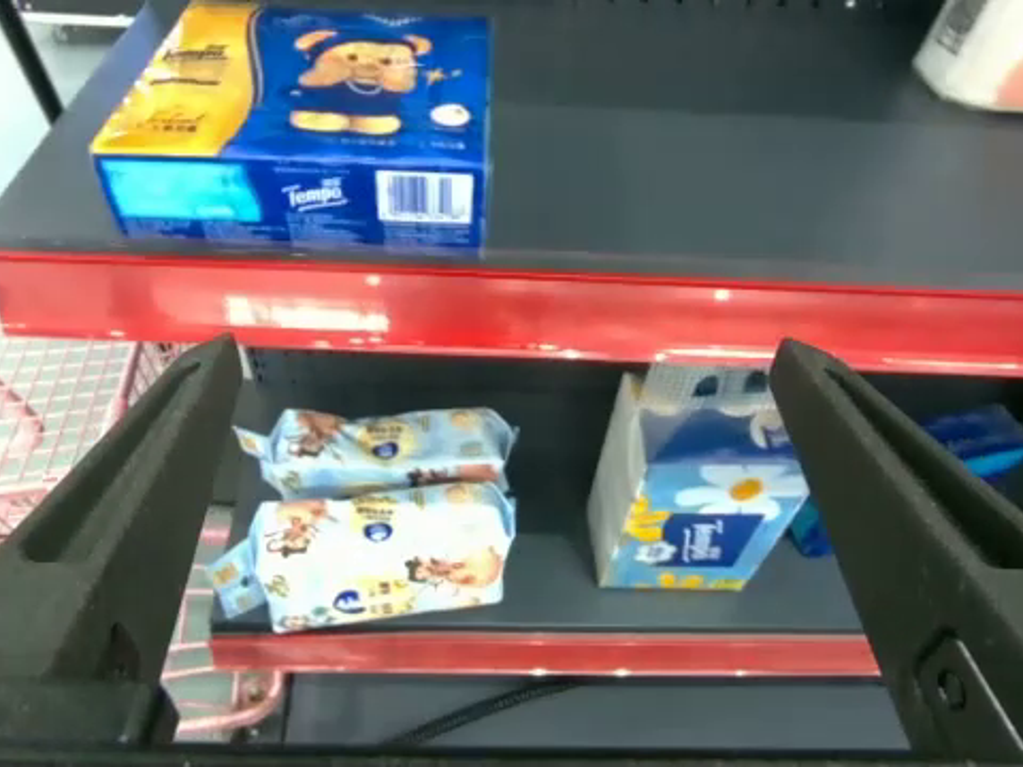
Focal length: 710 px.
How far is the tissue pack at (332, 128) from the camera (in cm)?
30.3
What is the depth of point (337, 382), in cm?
83.0
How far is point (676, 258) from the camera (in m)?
0.327
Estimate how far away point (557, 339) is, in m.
0.324
